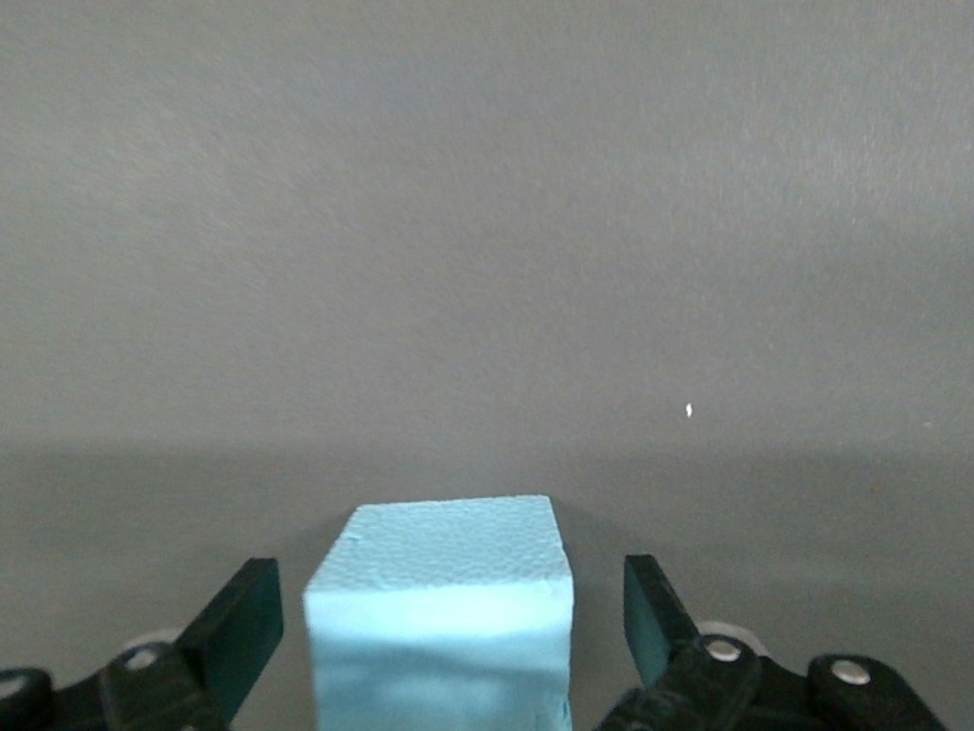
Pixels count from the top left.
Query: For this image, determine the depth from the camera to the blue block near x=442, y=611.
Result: 123 mm.
